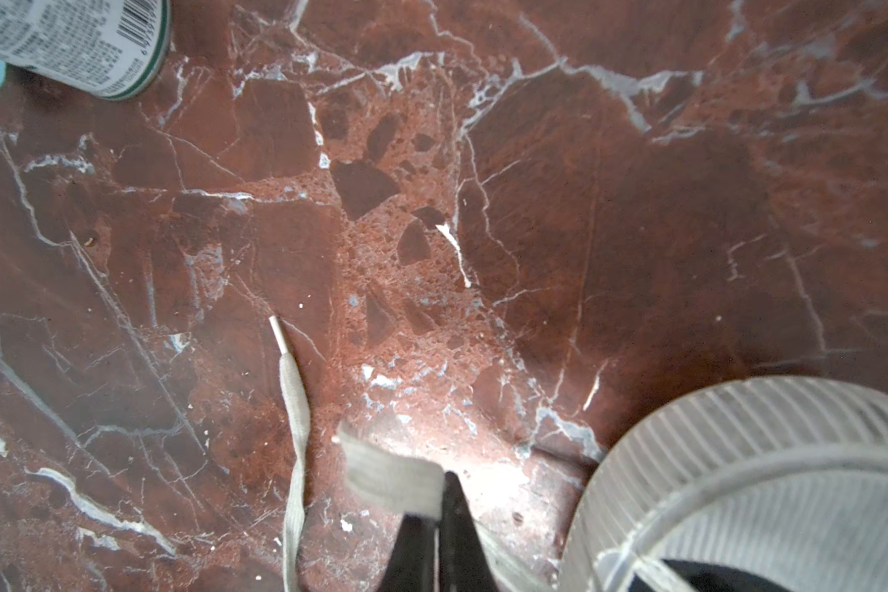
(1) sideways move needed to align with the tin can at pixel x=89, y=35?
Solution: It comes to 0.142 m left.
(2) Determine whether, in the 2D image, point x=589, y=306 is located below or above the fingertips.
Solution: Point x=589, y=306 appears above the fingertips in the 2D image.
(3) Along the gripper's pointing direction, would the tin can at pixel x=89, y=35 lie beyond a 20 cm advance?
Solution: No
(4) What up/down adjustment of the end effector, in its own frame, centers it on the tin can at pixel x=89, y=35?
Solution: You'd move 0.113 m up.
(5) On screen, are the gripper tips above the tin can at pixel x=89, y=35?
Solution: No.
